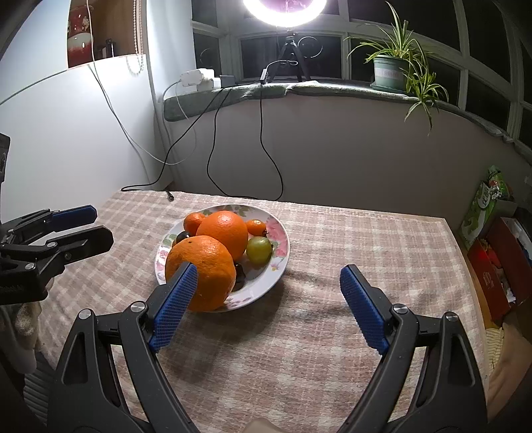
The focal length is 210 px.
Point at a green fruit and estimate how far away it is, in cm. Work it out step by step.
Location: (259, 247)
Edge pixels: (259, 236), (259, 265)
Apparent size = 265 - 236 = 29 px
Physical size ≈ 3.5 cm
Distance from the camera = focal length × physical size / apparent size = 210 × 3.5 / 29 = 25.3 cm
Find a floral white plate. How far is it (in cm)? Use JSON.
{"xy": [261, 280], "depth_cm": 22.4}
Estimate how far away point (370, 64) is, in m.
0.862
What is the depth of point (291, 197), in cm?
67.8
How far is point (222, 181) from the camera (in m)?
0.700
